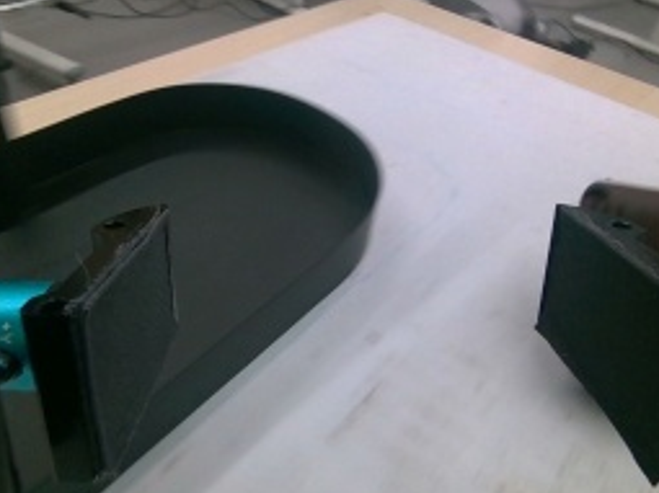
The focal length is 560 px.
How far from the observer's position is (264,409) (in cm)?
20.6

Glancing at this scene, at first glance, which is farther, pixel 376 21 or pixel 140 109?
pixel 376 21

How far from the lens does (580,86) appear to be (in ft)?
1.569

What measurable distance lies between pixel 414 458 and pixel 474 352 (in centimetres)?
5.8

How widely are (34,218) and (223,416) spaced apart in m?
0.140

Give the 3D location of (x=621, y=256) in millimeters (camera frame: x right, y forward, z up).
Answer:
(45, 88, -2)

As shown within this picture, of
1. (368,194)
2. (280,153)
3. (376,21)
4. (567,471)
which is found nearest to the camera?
(567,471)

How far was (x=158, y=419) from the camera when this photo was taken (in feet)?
0.599

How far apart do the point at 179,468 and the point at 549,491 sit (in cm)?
12.7

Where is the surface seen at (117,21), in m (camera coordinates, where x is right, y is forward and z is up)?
(-0.744, 1.923, 0.789)

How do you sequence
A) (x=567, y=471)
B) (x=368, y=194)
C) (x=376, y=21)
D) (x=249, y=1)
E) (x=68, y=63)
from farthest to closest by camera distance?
(x=249, y=1) > (x=68, y=63) > (x=376, y=21) > (x=368, y=194) > (x=567, y=471)

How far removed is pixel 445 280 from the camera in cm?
26.9

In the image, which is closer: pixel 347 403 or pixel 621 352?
pixel 621 352

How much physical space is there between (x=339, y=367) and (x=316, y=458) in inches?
1.54

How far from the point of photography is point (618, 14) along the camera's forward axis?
102.74 inches

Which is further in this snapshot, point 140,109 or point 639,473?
point 140,109

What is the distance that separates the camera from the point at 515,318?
0.840 ft

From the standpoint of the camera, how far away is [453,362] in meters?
0.233

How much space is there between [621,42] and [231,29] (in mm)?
1606

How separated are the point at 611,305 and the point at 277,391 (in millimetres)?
146

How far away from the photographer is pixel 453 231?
0.297 meters

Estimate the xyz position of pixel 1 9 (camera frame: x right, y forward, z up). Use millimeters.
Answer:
(-495, 818, 359)

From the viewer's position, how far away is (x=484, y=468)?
20.1cm
